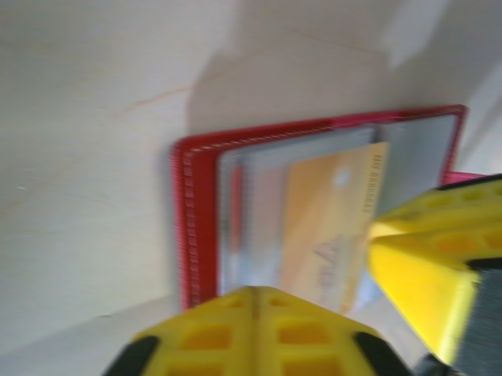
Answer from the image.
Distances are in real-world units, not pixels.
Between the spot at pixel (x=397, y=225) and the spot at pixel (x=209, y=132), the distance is 8.5cm.
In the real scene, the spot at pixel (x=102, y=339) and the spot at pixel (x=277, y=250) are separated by 5.7cm, point to point.
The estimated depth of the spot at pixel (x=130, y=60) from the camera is 6.6cm.
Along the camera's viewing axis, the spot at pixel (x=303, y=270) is 11.8cm out.
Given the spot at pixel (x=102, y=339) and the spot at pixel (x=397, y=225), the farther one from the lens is the spot at pixel (x=397, y=225).
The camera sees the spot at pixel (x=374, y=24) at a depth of 10.6cm.
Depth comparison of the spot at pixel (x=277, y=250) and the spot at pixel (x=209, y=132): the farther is the spot at pixel (x=277, y=250).
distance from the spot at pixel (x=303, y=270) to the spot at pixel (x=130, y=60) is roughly 9.1cm
